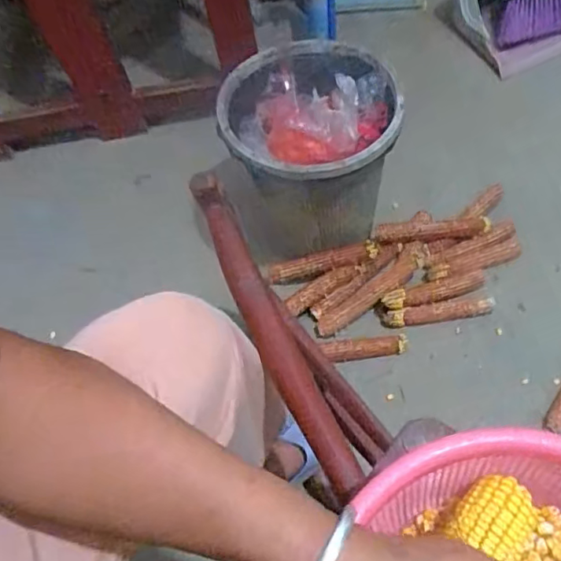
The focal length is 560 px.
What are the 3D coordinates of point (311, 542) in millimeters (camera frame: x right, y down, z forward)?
(17, 135, 289)

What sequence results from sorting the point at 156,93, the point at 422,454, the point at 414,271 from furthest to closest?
1. the point at 156,93
2. the point at 414,271
3. the point at 422,454

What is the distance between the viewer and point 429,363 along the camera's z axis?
0.909 meters

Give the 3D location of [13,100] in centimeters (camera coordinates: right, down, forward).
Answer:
(-53.6, -36.9, 121.5)

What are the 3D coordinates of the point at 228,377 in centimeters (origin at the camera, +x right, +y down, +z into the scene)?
(-3.6, 7.1, 42.0)

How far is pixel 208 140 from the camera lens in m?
1.221

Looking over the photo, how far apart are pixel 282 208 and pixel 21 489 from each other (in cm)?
63.8

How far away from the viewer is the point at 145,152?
1235 millimetres

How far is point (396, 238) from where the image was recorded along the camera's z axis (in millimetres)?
993

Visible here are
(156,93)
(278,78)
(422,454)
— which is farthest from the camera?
(156,93)

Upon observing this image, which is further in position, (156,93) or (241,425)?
(156,93)

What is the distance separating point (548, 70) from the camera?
121.6cm

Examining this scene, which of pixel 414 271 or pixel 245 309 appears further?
pixel 414 271

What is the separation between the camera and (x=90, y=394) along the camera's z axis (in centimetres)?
32.9

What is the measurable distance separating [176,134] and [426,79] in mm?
580

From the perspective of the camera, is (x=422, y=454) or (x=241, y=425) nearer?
(x=422, y=454)

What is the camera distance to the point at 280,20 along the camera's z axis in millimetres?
1429

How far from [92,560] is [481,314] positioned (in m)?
0.720

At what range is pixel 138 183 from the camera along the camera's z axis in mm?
1274

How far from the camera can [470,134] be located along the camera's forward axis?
1230 millimetres

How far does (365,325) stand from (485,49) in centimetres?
75.4

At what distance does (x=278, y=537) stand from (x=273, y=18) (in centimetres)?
140.8

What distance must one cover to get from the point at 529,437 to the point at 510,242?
686 millimetres
